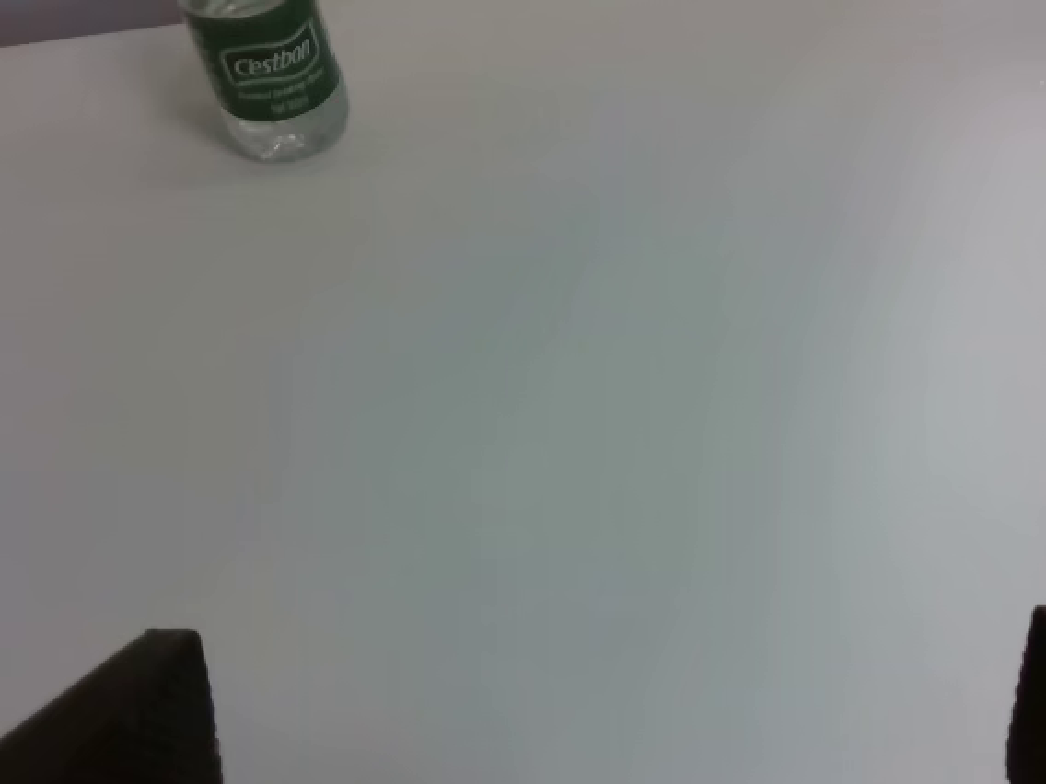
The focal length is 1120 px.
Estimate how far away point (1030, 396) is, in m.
0.400
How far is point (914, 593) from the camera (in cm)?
35.1
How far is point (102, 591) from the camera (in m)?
0.353
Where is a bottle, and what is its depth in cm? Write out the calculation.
Position in the image: (271, 69)
Endpoints: (214, 89), (331, 47)
Span in pixels = sqrt((331 - 214)^2 + (89 - 47)^2) = 124 px
Real span ≈ 4.9 cm
Depth = focal length * real span / span in pixels = 1120 * 4.9 / 124 = 44.3 cm
